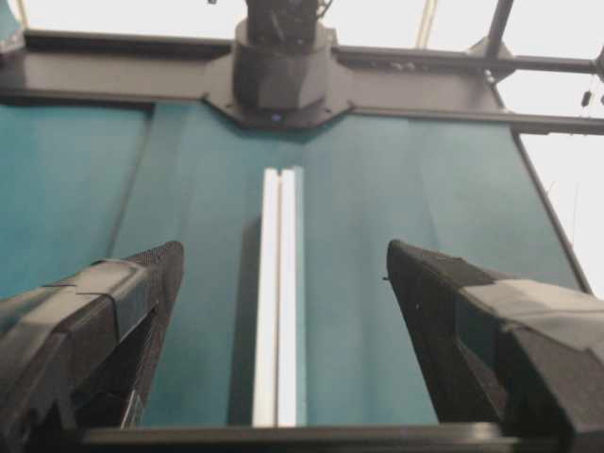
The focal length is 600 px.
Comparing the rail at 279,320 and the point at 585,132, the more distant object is the point at 585,132.
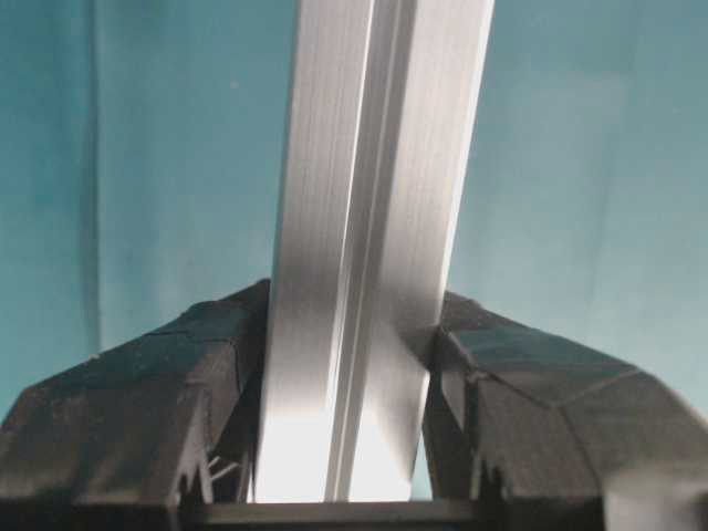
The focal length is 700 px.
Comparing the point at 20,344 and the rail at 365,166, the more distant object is the point at 20,344.
